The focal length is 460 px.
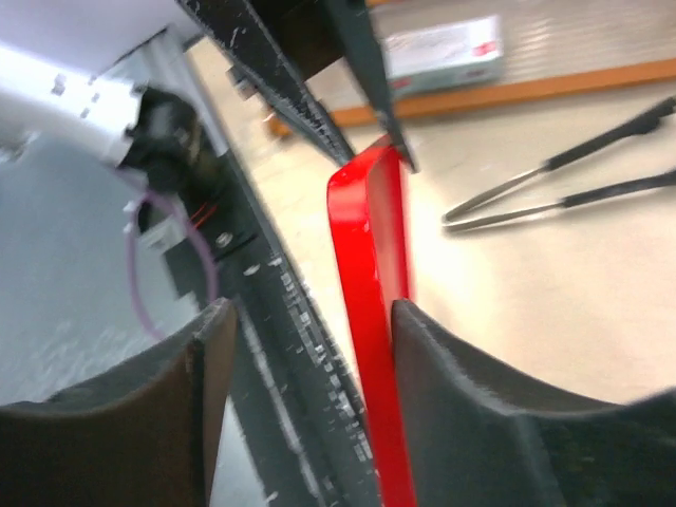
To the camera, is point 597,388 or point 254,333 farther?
point 254,333

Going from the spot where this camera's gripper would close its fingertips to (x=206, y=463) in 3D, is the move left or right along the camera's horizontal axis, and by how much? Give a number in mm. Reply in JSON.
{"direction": "left", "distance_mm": 22}

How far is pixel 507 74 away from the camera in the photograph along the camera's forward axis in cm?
50.7

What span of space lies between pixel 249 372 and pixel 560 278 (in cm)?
31.6

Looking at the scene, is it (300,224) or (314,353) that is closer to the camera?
(314,353)

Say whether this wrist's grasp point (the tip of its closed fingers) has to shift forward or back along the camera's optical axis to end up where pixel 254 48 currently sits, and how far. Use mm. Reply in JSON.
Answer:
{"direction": "forward", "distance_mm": 38}

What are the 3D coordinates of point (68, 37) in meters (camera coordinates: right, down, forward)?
(-0.377, -0.301, 0.622)

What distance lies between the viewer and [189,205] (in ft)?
1.791

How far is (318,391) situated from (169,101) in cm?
32.1

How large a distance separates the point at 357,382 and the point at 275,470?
0.115 m

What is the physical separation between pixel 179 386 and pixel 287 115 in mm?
149

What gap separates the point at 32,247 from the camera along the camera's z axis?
0.622 metres

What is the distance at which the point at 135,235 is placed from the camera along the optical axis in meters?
0.572

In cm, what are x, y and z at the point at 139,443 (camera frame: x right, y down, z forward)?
(-2.9, 2.8, 6.6)

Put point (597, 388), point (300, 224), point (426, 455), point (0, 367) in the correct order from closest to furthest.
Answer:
point (426, 455) < point (597, 388) < point (300, 224) < point (0, 367)

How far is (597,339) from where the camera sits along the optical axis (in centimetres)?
40.6

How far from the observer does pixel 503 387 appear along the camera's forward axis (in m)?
0.079

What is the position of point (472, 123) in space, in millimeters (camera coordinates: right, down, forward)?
(145, -141, 504)

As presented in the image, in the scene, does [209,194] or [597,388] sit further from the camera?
[209,194]

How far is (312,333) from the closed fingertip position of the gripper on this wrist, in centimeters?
33.1

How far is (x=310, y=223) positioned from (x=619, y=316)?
1.021ft

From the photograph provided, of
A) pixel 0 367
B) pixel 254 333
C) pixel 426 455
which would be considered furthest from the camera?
pixel 0 367

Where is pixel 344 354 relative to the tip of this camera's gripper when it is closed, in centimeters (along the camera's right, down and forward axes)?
(1.5, 8.3, 31.0)

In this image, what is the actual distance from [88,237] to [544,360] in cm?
56.2

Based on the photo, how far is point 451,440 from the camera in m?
0.081

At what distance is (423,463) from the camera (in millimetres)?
103

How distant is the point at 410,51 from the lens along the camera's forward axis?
1.612 ft
